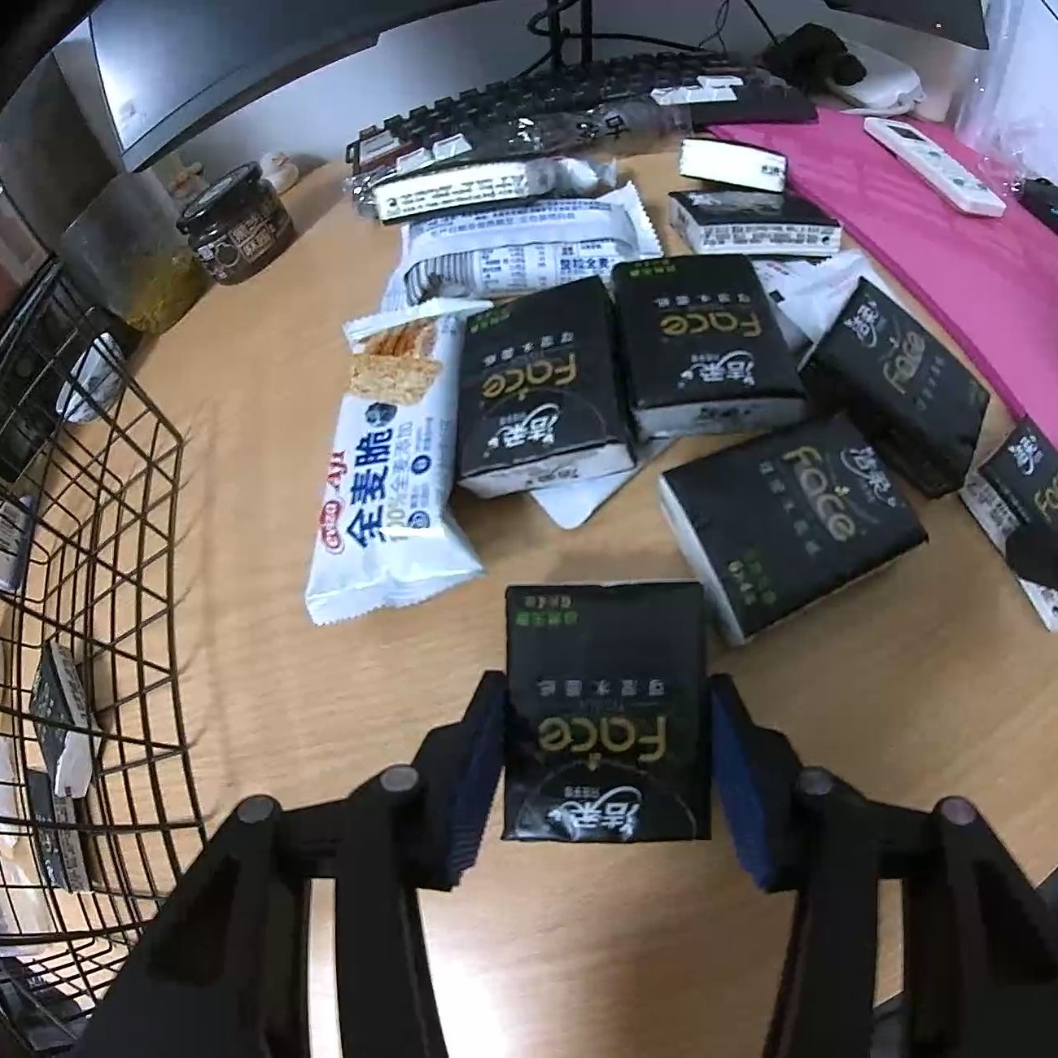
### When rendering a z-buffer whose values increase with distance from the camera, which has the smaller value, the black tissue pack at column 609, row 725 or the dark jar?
The black tissue pack

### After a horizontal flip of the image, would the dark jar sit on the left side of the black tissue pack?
No

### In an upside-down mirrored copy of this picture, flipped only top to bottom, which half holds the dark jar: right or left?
Left

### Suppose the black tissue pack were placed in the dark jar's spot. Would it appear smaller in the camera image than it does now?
Yes

